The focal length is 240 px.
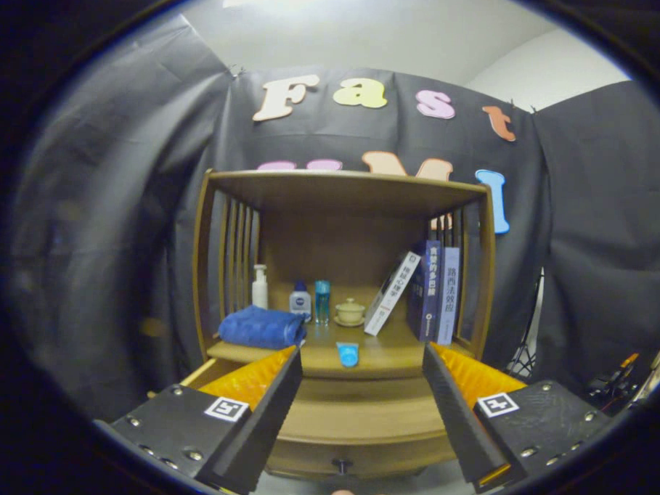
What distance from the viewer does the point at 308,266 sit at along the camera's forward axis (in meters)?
0.715

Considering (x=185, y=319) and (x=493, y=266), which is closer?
(x=493, y=266)

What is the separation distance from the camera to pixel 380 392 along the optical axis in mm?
426

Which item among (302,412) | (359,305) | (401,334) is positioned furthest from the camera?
(359,305)

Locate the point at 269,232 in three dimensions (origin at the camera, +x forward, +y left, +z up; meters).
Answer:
(0.727, 0.189, 0.054)

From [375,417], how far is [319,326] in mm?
326

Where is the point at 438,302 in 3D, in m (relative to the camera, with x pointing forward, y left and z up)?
(0.479, -0.239, -0.140)

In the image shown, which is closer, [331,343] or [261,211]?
[331,343]

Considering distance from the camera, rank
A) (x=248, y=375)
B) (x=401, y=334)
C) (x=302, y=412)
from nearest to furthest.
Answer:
1. (x=248, y=375)
2. (x=302, y=412)
3. (x=401, y=334)

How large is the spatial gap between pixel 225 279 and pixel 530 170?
129.7 centimetres

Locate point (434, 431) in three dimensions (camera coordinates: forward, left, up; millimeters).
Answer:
(259, -165, -369)

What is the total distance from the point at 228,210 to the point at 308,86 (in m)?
0.842

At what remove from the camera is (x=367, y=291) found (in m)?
0.703

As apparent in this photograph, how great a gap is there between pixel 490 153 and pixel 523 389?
1.109 metres

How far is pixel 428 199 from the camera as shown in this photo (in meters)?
0.485

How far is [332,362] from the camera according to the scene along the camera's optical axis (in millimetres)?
392

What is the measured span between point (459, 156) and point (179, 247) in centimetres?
113.9

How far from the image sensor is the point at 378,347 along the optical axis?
1.523 feet

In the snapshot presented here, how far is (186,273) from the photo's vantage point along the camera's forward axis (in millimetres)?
731

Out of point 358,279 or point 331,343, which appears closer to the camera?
point 331,343

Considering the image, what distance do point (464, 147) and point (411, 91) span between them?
0.416 meters

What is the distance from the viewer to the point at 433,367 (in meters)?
0.111

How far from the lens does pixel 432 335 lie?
1.564ft
